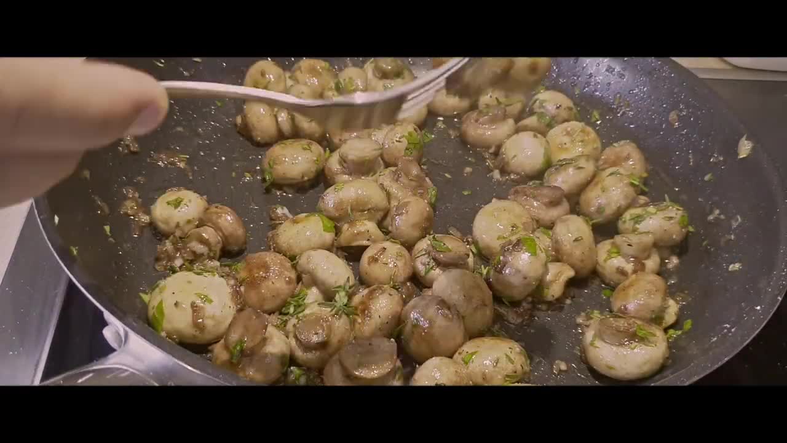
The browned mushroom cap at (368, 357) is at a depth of 11in.
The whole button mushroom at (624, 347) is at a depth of 12in.
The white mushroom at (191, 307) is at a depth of 12in.
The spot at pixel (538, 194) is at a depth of 14in.
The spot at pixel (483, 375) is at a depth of 12in.
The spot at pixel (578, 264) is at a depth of 13in.
